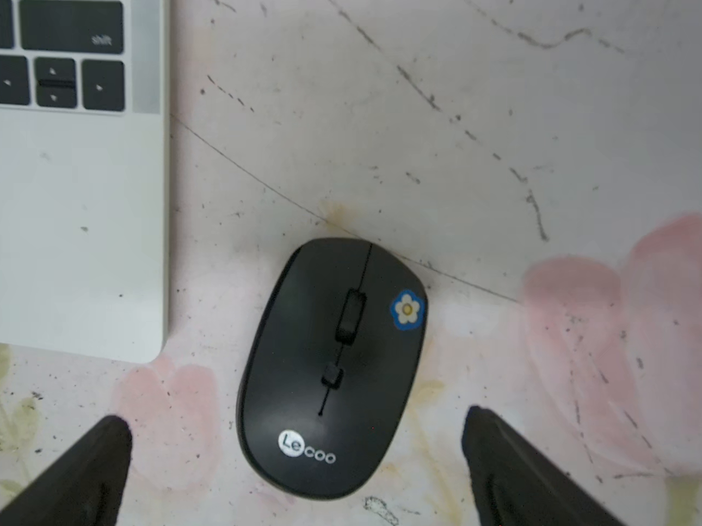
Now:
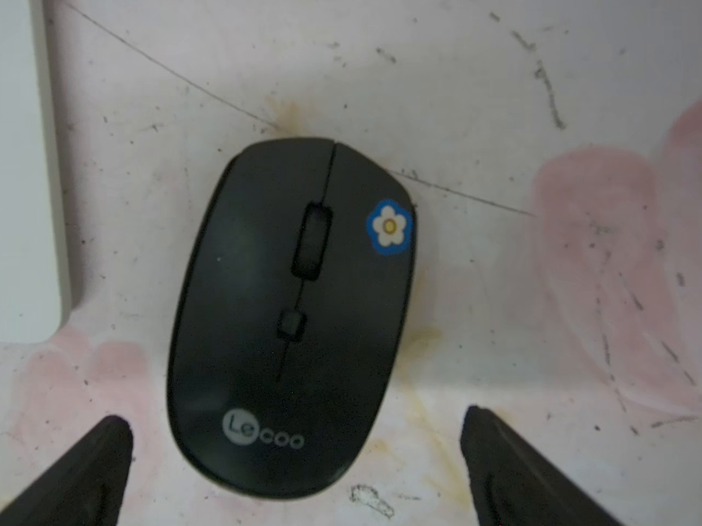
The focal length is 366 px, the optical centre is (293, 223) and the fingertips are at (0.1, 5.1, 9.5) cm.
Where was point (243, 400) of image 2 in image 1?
[294, 425]
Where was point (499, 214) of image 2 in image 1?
[494, 299]
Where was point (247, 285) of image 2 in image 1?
[302, 343]
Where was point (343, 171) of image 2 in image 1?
[375, 266]
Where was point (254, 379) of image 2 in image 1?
[303, 412]
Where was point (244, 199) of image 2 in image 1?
[303, 281]
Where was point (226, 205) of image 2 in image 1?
[290, 284]
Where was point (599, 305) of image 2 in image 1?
[572, 376]
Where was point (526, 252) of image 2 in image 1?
[514, 330]
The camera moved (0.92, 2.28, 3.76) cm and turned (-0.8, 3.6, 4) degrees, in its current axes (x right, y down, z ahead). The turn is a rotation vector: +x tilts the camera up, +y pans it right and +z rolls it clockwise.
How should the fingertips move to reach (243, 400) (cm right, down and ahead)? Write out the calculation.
In image 1: (294, 425)
Lens distortion: small
With the camera's turn undone = (294, 425) rotated by (0.8, -3.6, -4) degrees = (285, 419)
Shift in x = 285 − 243 = 42 px
Pixels from centre = 285 − 293 = -8 px
Depth = (focal length × move right − pixels from centre × move ahead) ÷ shift = (366 × 0.92 − (-8) × 3.76) ÷ 42 = (336.72 − (-30.08)) ÷ 42 = 366.8 ÷ 42 = 8.7 cm
Right of the camera ≈ -1.2 cm
Down from the camera ≈ 4.0 cm
Offset = (right, down, depth) − fingertips = (-1.2, 4.0, 8.7) − (0.1, 5.1, 9.5) = (-1.3, -1.1, -0.8) cm
If I closed now, would that point be between the fingertips? maybe
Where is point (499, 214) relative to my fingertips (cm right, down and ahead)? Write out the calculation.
In image 1: (494, 299)
Lens distortion: small, but non-square pixels can throw off triangulation
Depth by eye ≈ 10.9 cm
Right of the camera = (x − centre x) × depth ÷ focal length = (499 − 293) × 10.9 ÷ 366 = 6.1 cm
Down from the camera = (y − centre y) × depth ÷ focal length = (214 − 223) × 10.9 ÷ 366 = -0.3 cm
Offset = (right, down, depth) − fingertips = (6.1, -0.3, 10.9) − (0.1, 5.1, 9.5) = (6.0, -5.4, 1.4) cm
If I closed now, would that point be between the fingertips? no
